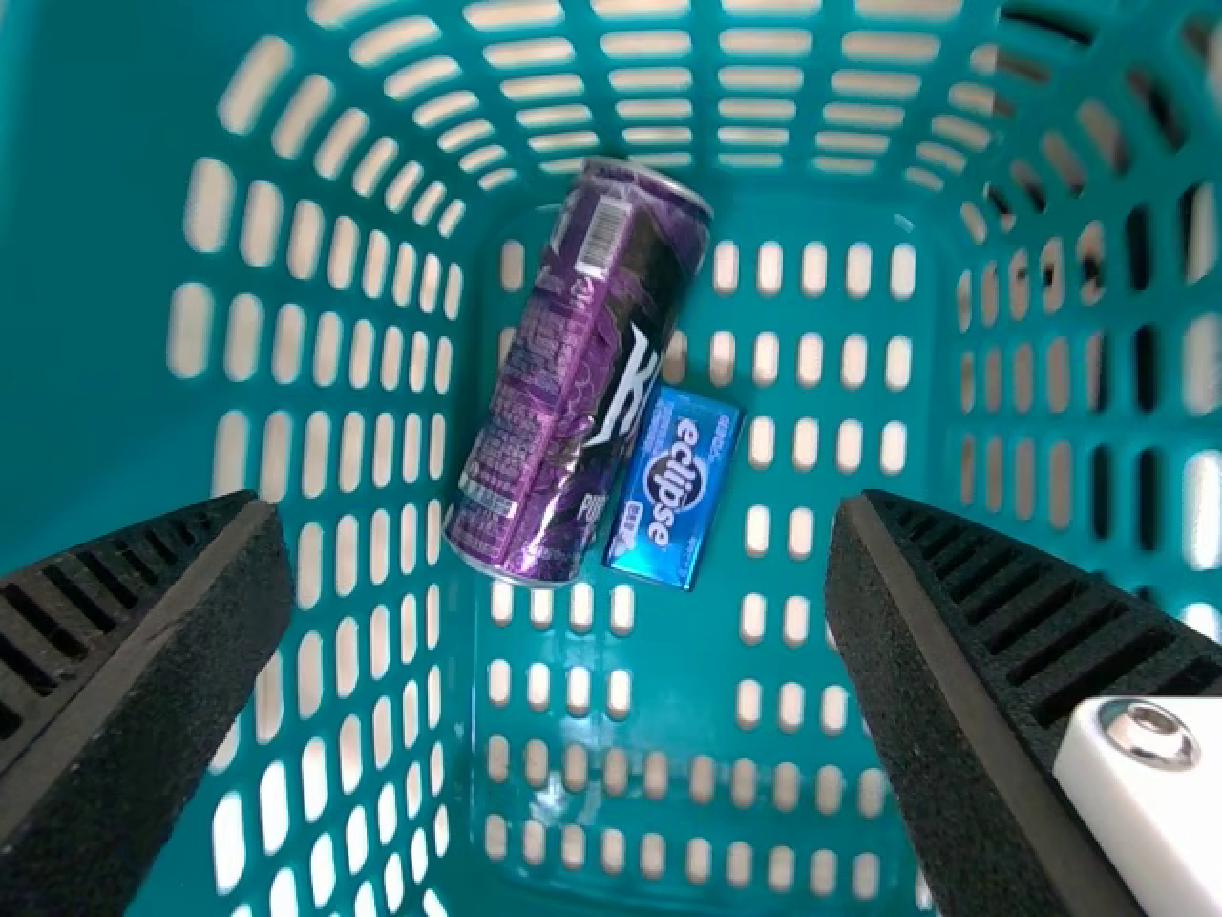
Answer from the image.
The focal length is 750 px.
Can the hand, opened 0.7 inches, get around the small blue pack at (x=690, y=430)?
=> No
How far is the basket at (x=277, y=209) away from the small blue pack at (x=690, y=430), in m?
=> 0.163 meters
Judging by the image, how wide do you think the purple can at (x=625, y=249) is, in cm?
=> 5.2 centimeters
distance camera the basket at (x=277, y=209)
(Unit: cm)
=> 19.7 centimeters
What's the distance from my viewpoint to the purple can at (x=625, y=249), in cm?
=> 25.7 centimeters
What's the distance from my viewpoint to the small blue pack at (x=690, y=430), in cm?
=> 29.2 centimeters
